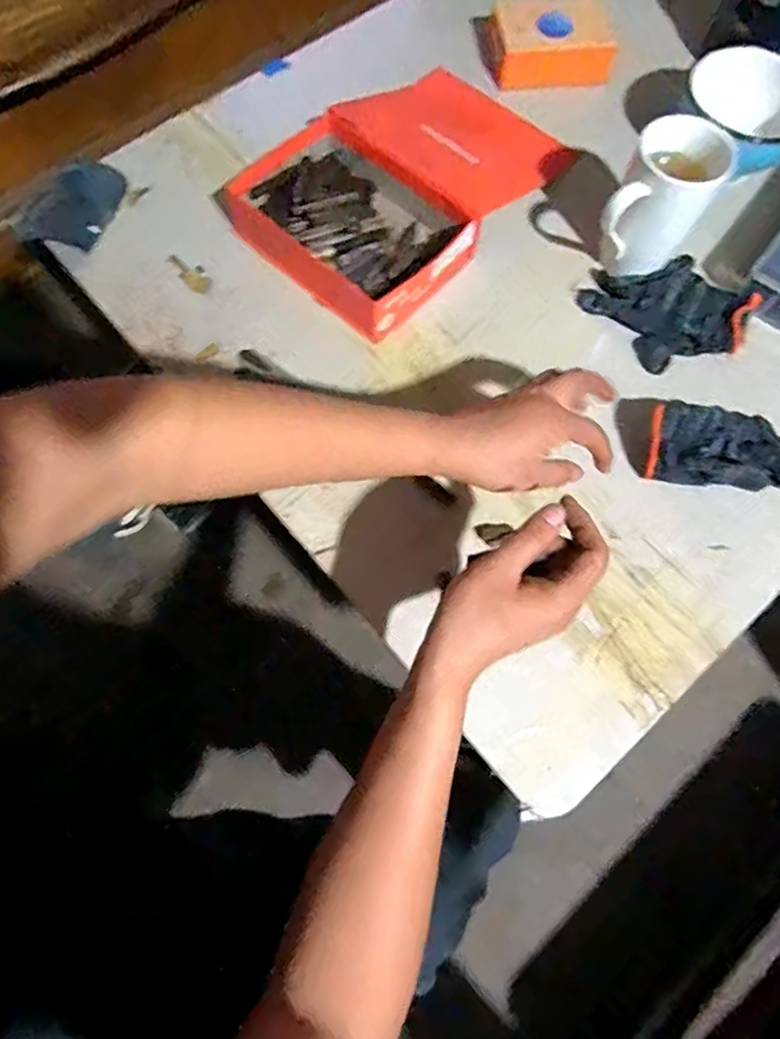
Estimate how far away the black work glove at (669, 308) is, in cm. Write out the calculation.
Opposite edges: (574, 298), (763, 298)
Physical size: about 18.9 cm
Apparent size = 763 - 574 = 189 px
Focal length: about 590 px
Distance = focal length * physical size / apparent size = 590 * 18.9 / 189 = 59.0 cm
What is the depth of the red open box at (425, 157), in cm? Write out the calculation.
Opposite edges: (296, 284), (487, 95)
Physical size: about 28.0 cm
Apparent size = sqrt((487 - 296)^2 + (284 - 95)^2) = 269 px
Distance = focal length * physical size / apparent size = 590 * 28.0 / 269 = 61.4 cm
